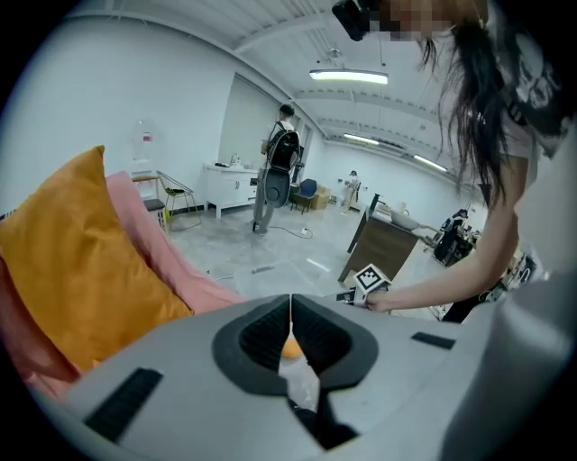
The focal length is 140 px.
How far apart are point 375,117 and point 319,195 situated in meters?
2.58

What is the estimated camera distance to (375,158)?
402.6 centimetres

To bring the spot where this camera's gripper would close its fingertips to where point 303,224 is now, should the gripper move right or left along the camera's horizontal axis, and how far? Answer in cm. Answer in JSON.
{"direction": "right", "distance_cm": 27.9}

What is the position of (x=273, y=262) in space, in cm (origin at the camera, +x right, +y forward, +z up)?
(-15.3, 140.0, -36.3)

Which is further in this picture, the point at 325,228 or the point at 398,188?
the point at 398,188

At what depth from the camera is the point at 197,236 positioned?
4.796 ft

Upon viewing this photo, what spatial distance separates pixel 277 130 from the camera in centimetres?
129.6

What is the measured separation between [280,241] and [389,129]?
420.4 centimetres

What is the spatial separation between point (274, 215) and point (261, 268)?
5.850 feet

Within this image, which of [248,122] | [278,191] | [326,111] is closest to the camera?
[278,191]

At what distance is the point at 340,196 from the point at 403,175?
245.0cm

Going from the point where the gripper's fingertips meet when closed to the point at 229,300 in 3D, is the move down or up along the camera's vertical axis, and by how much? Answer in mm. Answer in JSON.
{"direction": "down", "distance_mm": 137}

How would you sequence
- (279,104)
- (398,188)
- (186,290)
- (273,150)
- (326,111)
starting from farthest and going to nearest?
(398,188) > (326,111) > (279,104) > (273,150) > (186,290)

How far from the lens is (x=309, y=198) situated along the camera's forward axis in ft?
10.55

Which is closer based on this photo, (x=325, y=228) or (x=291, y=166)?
(x=291, y=166)

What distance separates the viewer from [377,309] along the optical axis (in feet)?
0.90

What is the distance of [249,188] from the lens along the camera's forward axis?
2310mm

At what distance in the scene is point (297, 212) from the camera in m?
3.08

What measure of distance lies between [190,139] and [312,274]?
2.40m

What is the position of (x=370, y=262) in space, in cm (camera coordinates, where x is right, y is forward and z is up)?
(74.4, 110.1, -31.2)

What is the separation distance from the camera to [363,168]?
170.58 inches

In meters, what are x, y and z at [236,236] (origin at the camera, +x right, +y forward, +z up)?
(-0.660, 1.672, -0.104)

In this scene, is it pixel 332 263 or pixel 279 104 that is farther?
pixel 279 104

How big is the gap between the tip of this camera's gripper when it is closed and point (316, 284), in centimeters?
126.6

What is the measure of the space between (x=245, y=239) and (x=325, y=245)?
114.3cm

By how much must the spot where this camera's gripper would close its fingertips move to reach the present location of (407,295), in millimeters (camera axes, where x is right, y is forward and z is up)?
(275, 130, -108)

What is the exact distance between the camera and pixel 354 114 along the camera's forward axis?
2734 mm
